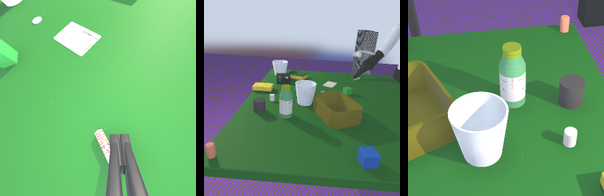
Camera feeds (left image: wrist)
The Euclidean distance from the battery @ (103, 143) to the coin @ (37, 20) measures 30.0 cm.
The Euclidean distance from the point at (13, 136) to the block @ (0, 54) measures 14.0 cm.
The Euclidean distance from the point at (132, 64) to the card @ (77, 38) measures 11.9 cm.
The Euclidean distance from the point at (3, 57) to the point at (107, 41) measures 18.4 cm.
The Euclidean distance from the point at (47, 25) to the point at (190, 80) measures 29.2 cm.
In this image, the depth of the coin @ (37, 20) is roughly 24.8 cm.
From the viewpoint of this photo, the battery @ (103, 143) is 11.1 cm away.
